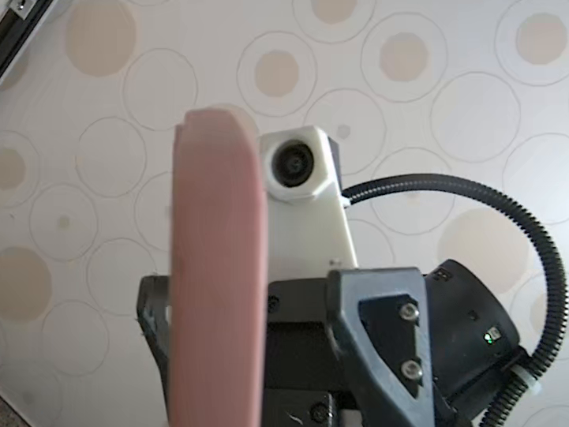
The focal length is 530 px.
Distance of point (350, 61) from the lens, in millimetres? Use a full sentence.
In camera coordinates, point (350, 61) has a depth of 710 mm.
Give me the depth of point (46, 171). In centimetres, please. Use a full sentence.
The estimated depth of point (46, 171) from the camera is 71.2 cm.
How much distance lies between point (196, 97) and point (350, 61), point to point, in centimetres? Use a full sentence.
From point (196, 97) to point (350, 61) it is 20.4 cm.
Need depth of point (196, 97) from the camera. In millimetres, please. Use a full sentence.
The camera sees point (196, 97) at a depth of 710 mm.
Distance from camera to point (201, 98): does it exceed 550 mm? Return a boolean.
True
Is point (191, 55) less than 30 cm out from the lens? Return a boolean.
False
